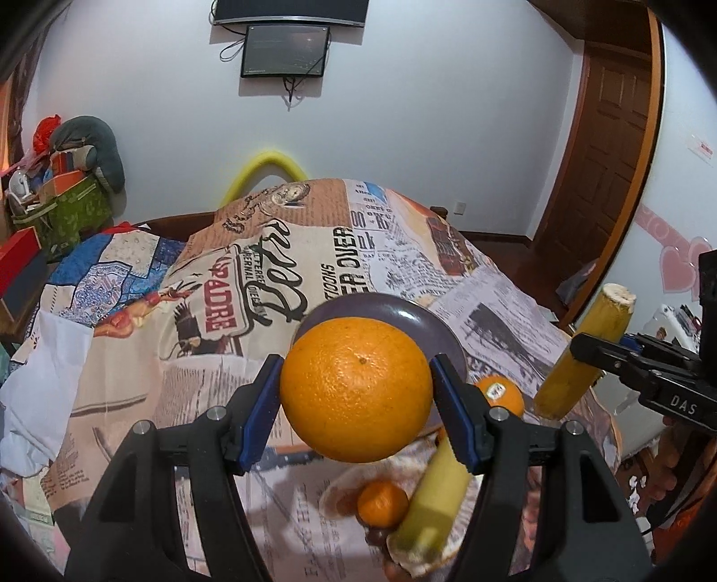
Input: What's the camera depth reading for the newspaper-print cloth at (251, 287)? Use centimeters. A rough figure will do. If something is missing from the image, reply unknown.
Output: Around 37cm.
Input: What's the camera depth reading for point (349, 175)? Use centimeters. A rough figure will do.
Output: Around 147cm.
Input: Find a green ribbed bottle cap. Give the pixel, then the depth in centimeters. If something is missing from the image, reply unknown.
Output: unknown
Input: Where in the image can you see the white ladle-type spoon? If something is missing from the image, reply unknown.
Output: unknown
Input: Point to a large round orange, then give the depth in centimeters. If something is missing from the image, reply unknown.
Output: (357, 388), 9cm
